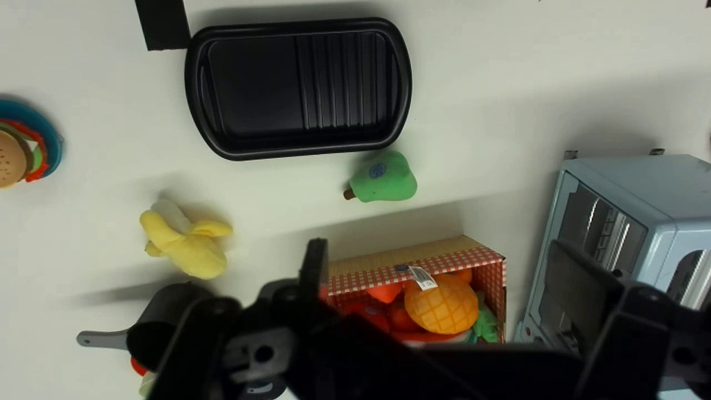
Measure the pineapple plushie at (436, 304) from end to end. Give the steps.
True size ≈ 9.4 cm
Opposite edges: (405, 304), (477, 304)
Size in the image = 477 − 405 = 72 px
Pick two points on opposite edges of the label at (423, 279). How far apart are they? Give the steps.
True size ≈ 3.6 cm
Opposite edges: (413, 266), (430, 288)
Size in the image = √((430 − 413)² + (288 − 266)²) = 28 px
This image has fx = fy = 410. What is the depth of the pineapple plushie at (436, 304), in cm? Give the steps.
Depth = focal length × true size / size in the image = 410 × 9.4 / 72 = 53.5 cm
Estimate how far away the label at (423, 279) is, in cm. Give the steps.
Depth = focal length × true size / size in the image = 410 × 3.6 / 28 = 52.7 cm
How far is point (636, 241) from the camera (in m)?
0.43
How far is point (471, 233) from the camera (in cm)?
62.5
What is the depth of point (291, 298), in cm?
11.3
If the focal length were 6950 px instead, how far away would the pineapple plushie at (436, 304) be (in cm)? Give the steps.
Depth = focal length × true size / size in the image = 6950 × 9.4 / 72 = 907.4 cm
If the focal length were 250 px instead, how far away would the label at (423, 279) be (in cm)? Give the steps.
Depth = focal length × true size / size in the image = 250 × 3.6 / 28 = 32.1 cm
